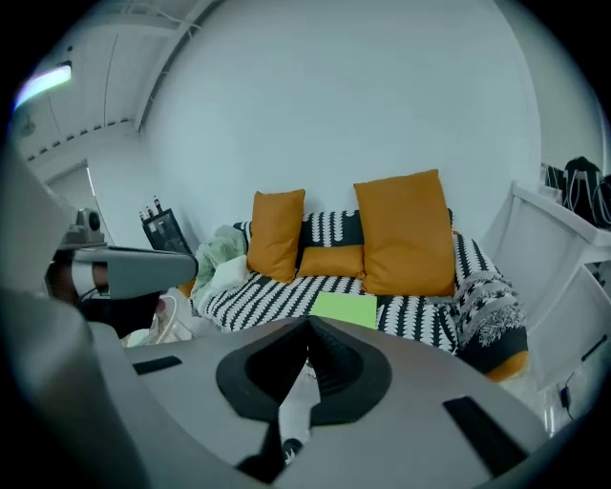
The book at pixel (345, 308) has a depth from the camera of 0.522m.
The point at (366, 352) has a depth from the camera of 0.056m.
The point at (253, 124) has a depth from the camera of 0.730m.
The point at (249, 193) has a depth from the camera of 1.019m.
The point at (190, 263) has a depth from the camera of 0.127m.
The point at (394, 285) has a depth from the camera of 0.503m.
